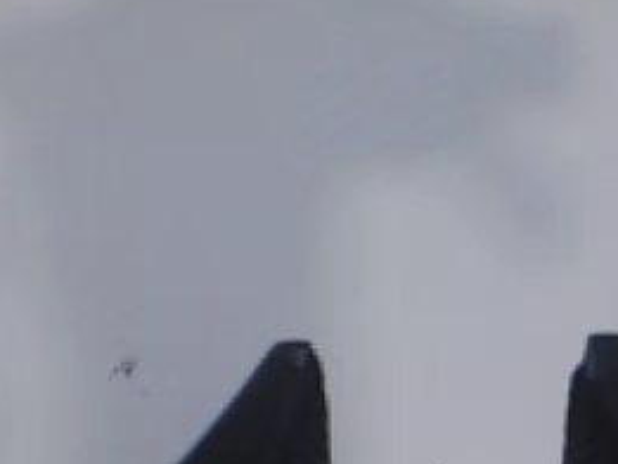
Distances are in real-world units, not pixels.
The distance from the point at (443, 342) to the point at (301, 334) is 4.2 cm.
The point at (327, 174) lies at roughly 34.6 cm from the camera.
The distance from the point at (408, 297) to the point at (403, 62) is 7.0 cm.
